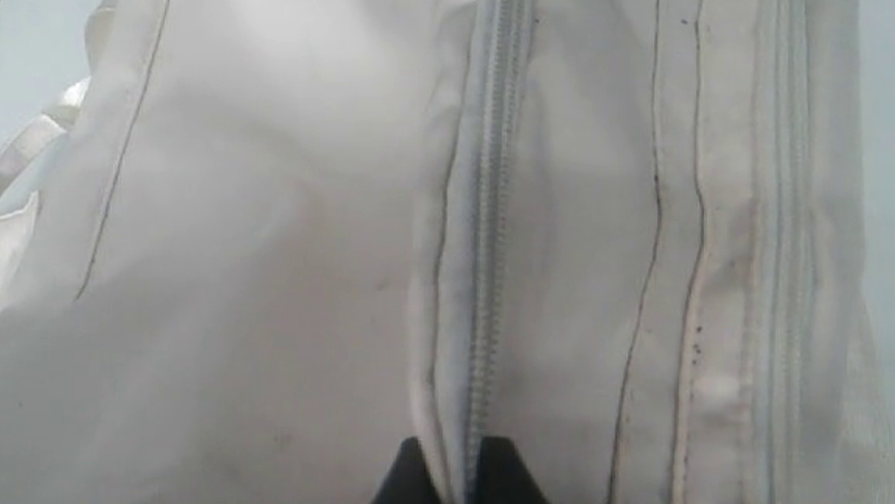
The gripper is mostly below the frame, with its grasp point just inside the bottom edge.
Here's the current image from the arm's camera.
How should I move, left or right, to get my gripper in line with the bag near (639, 240)? Use a full sentence.
Relative to my fingers, the bag near (639, 240) is on my right.
In the direction the gripper is pointing, how far off is the bag near (639, 240)? Use a full sentence.
The along-axis distance from the fingertips to the bag near (639, 240) works out to 0.074 m.
In the gripper frame, how far must I translate up or down so I'm aligned with the bag near (639, 240)? Use a full sentence.
Looking through the wrist camera, the vertical separation between the gripper's forward line and the bag near (639, 240) is 0.019 m up.
